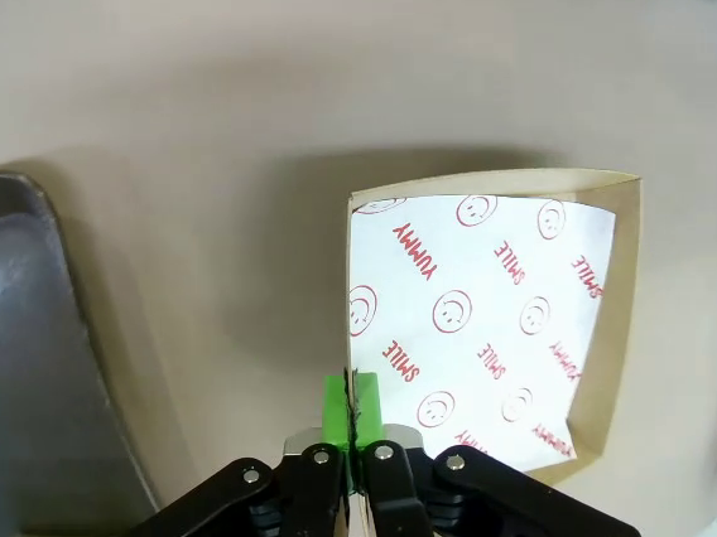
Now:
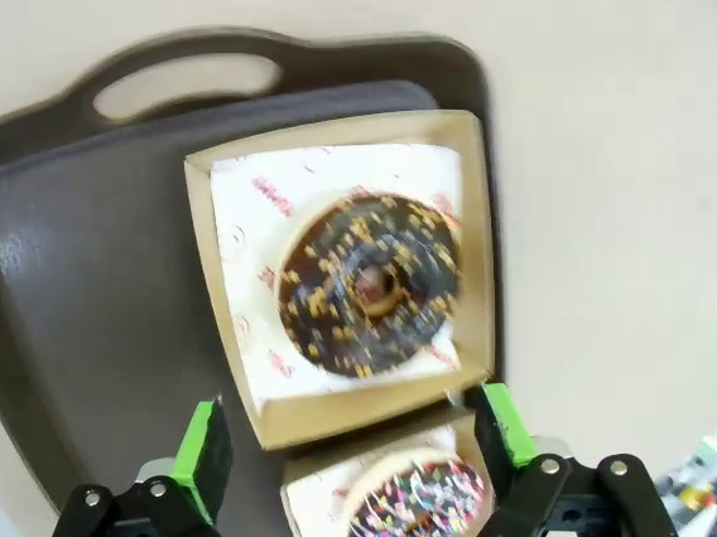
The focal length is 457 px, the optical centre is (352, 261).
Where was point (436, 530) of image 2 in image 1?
out of view
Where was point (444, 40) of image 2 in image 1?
[8, 178]
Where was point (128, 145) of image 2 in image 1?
out of view
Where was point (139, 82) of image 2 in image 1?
out of view
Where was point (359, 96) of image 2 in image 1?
out of view
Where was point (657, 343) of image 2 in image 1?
hidden
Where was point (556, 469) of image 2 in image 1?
on the gripper
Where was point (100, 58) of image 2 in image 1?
out of view
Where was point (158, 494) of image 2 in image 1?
on the gripper
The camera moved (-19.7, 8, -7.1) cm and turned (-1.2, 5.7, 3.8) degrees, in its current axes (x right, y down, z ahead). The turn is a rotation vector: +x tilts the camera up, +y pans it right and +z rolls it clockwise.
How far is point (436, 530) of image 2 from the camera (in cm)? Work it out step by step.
Same point in image 1: out of view, so can't triangulate
Estimated depth ≈ 25.9 cm
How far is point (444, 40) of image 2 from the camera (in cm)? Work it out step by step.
Same point in image 1: (8, 178)
Lens distortion: too large to triangulate
Estimated depth ≈ 19.9 cm
